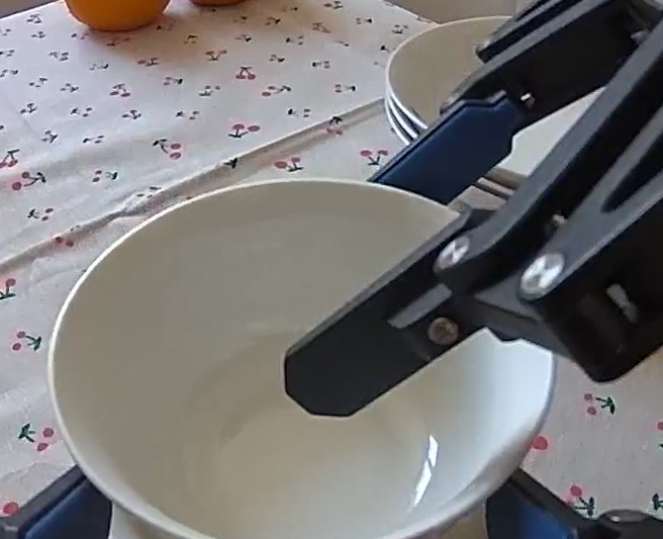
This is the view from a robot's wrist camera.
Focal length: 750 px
the cherry-print tablecloth near <67, 183> distance from lens (meters):
0.354
the spot at pixel <241, 456> distance from lens (meters):
0.180
the spot at pixel <595, 171> distance from lens (meters):
0.109
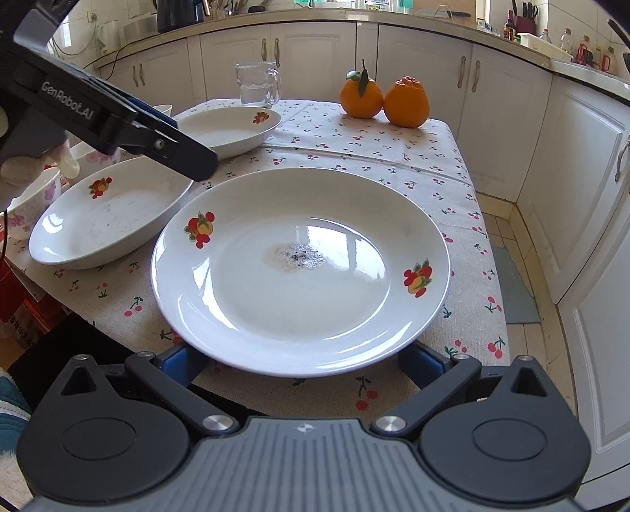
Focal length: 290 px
the plate near <299, 271> distance from lens (meters):
0.191
the spot at pixel <417, 111> distance from lens (meters):
0.409
the spot at pixel <313, 182> distance from lens (meters):
0.233
